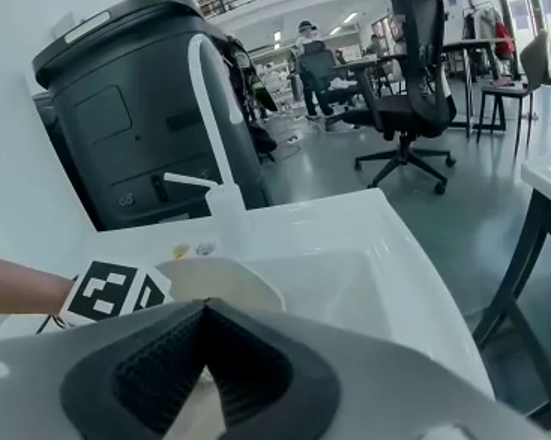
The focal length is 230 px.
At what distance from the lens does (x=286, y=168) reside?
207.4 centimetres

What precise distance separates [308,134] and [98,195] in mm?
2636

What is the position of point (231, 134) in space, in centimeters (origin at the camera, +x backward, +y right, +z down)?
(-56.0, -10.8, -22.5)

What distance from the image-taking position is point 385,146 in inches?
75.09

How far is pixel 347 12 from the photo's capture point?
4.115 metres

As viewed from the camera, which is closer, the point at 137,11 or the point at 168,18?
the point at 137,11

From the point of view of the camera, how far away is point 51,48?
0.258m

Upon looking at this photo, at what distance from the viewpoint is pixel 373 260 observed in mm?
318

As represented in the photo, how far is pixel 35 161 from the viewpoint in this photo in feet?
1.085

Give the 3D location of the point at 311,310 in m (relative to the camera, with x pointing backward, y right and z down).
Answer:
(-0.326, 0.054, 0.127)

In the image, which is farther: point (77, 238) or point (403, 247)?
point (77, 238)

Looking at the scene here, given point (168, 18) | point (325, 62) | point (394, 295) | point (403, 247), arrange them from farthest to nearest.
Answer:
point (325, 62)
point (168, 18)
point (403, 247)
point (394, 295)

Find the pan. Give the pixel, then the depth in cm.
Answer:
(224, 280), 36.1 cm

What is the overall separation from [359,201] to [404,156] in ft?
3.836

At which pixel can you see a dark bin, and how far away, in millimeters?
[138, 105], 437 millimeters

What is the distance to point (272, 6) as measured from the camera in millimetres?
3823

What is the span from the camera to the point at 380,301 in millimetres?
270

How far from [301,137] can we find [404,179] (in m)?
1.600

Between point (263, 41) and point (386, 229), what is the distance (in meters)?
5.774
